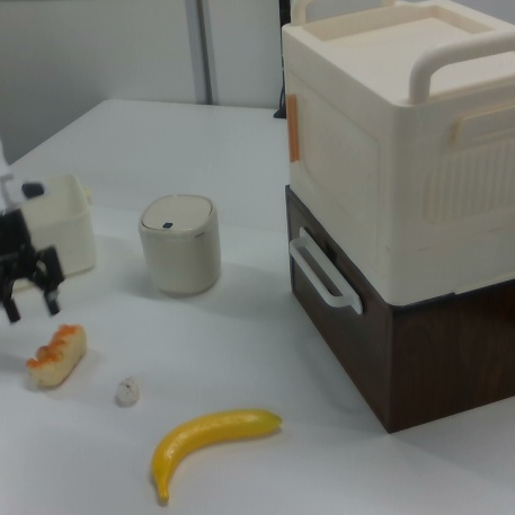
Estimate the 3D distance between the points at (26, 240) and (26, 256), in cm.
2.3
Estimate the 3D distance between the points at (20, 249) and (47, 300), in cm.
8.5
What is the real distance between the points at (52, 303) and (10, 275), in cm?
7.6
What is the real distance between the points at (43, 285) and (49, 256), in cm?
4.7
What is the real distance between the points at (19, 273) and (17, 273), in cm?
1.0
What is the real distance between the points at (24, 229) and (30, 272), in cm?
6.5
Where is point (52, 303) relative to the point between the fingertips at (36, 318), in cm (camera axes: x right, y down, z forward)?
3.0, -2.5, -2.8
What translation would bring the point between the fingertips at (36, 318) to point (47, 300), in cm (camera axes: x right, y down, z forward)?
2.4, -3.0, -3.2
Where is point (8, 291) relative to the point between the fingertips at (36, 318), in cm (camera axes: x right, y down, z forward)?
-4.6, -4.1, 1.1
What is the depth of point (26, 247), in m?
1.009
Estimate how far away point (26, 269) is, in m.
1.014
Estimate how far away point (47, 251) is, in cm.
100.1
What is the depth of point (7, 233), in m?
0.991
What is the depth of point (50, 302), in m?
1.027
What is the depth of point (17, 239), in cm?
99.9
